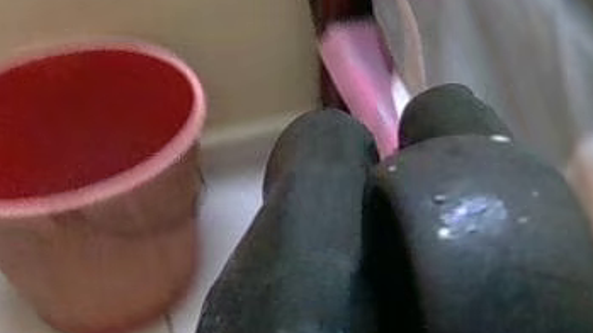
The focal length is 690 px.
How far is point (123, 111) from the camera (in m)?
0.858
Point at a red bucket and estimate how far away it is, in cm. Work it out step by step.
Pixel: (62, 153)
Edge pixels: (55, 50), (55, 325)
Size in the image = 325 - 50 = 275 px
Real size ~ 32.5 cm
Depth = focal length * real size / size in the image = 690 * 32.5 / 275 = 81.5 cm
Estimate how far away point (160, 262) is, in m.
0.807
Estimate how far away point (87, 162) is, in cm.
89.3
